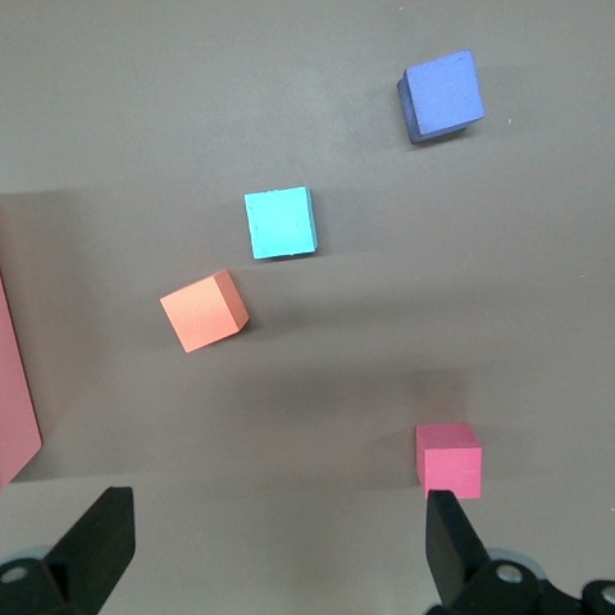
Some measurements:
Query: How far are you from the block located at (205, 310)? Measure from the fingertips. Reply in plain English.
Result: Around 33.8 cm, I'd say.
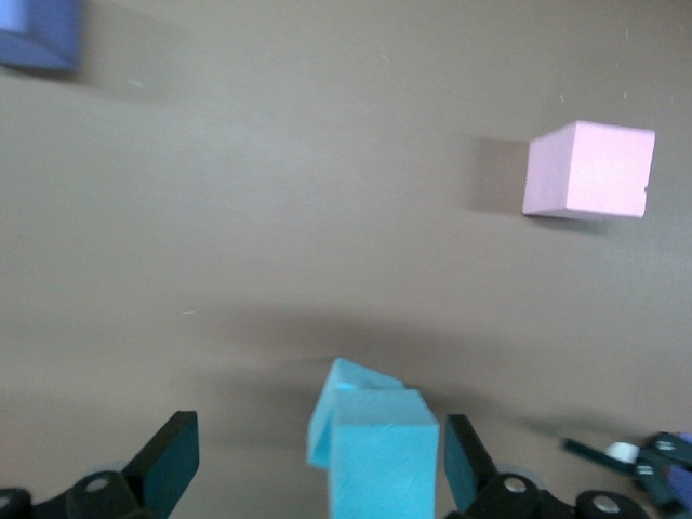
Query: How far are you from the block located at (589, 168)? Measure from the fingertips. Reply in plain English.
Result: Around 24.8 cm, I'd say.
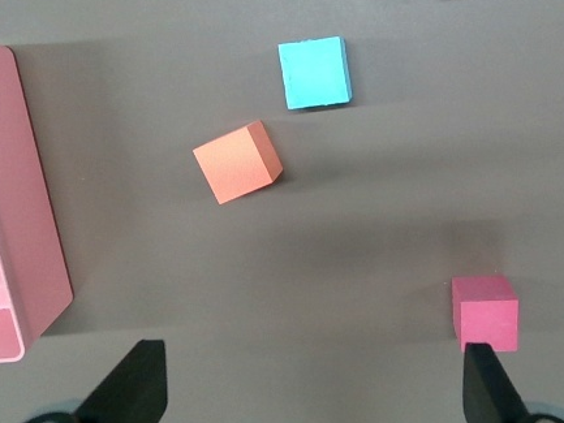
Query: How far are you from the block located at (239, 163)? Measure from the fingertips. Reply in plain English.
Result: Around 34.1 cm, I'd say.
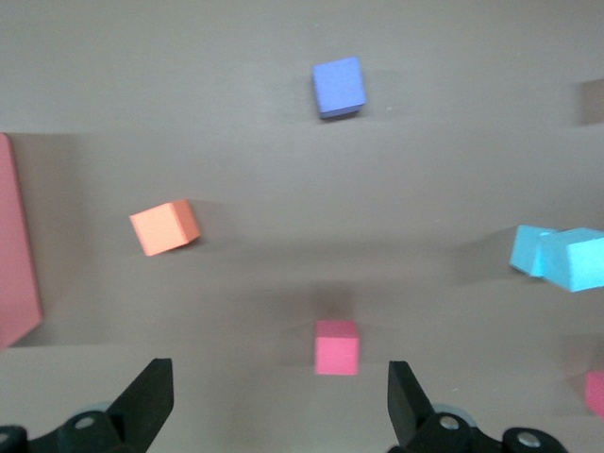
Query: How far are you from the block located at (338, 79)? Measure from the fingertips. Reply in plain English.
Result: Around 38.6 cm, I'd say.
